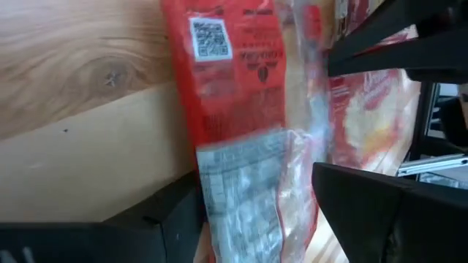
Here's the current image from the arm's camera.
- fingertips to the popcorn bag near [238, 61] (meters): 0.052
